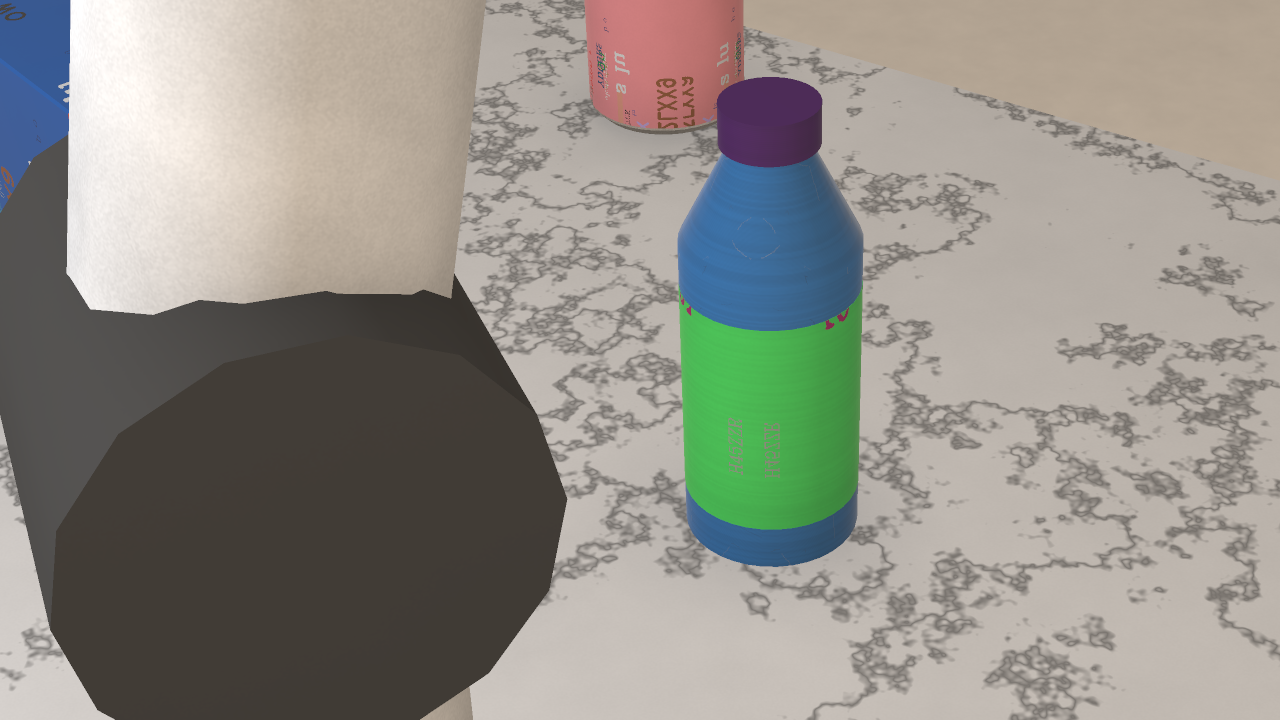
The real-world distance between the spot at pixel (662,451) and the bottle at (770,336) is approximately 11.2 cm.
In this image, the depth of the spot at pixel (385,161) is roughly 38.7 cm.
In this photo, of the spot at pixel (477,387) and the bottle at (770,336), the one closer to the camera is the spot at pixel (477,387).
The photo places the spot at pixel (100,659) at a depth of 40.0 cm.
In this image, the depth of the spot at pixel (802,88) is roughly 62.8 cm.
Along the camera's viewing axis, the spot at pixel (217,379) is 37.7 cm out.
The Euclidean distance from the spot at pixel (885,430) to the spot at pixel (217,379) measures 39.6 cm.
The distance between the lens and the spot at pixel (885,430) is 74.1 cm.
